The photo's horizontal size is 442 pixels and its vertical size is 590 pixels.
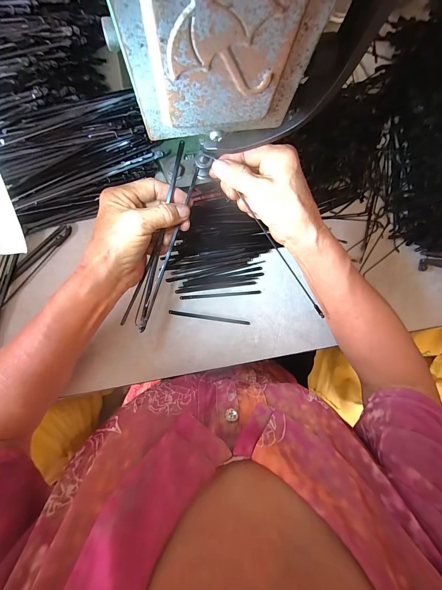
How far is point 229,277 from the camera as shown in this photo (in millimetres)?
320

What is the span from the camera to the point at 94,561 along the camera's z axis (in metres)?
0.141

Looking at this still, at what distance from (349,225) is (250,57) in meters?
0.265

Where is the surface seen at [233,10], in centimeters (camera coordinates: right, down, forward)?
(0.5, -10.6, 9.5)

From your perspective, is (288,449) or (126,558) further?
(288,449)

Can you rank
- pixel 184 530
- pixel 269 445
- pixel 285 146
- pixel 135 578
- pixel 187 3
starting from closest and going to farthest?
pixel 187 3, pixel 135 578, pixel 184 530, pixel 269 445, pixel 285 146

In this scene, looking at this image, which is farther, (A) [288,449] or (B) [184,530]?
(A) [288,449]

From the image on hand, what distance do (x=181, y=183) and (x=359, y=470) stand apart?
1.020 feet

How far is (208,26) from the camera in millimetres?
99

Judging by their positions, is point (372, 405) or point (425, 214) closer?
point (372, 405)

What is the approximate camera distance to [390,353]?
25.5 cm

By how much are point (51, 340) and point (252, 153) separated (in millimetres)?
246

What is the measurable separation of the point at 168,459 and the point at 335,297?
8.08 inches

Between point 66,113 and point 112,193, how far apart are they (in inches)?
5.16

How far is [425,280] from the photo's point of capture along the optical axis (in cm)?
33.8

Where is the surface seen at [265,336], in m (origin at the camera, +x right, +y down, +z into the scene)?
(0.056, 0.053, 0.321)

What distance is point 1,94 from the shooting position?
256 millimetres

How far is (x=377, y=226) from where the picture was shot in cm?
33.6

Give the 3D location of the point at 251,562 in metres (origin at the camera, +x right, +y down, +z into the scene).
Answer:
(0.016, 0.143, 0.136)

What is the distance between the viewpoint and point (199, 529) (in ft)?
0.498

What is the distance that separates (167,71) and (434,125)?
0.337m

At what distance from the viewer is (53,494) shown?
193 millimetres

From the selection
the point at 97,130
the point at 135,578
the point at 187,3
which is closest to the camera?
the point at 187,3
